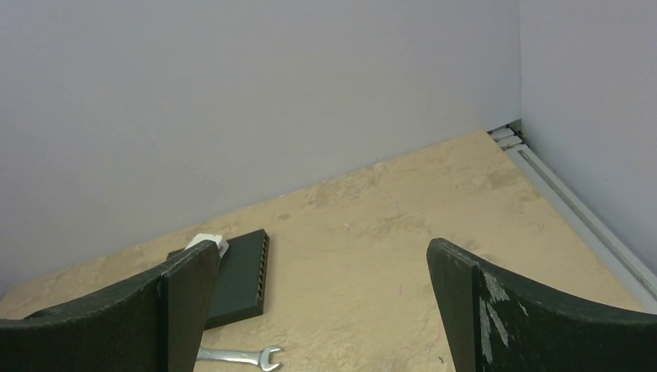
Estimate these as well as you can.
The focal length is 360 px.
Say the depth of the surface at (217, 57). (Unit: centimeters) 57.1 cm
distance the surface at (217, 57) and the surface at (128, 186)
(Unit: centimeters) 33.0 cm
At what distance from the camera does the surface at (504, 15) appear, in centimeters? 55.8 cm
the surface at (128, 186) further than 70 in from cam No
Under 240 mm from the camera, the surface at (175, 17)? No
